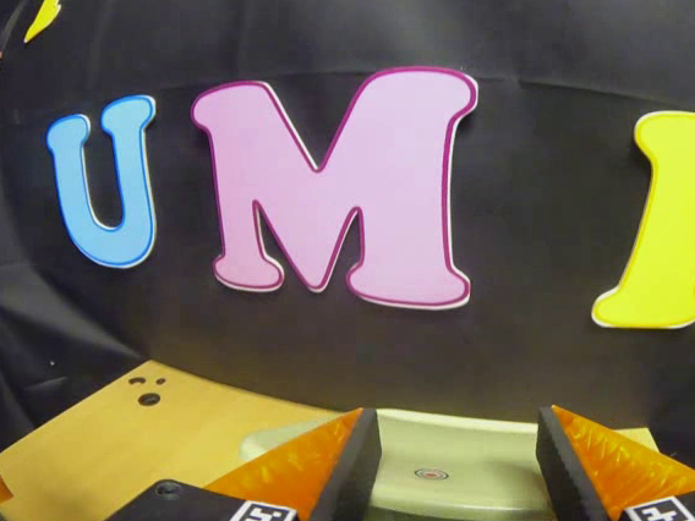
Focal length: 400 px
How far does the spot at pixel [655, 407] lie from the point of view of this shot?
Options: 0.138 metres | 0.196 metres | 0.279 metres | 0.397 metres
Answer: 0.397 metres
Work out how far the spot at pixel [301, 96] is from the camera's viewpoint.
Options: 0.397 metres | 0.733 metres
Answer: 0.397 metres
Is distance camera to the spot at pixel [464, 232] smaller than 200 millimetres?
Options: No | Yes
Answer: No
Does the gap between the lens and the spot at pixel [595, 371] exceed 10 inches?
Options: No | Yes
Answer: Yes
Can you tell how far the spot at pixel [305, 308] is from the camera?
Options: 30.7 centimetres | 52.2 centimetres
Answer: 52.2 centimetres
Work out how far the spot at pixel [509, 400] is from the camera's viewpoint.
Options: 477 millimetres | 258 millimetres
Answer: 477 millimetres
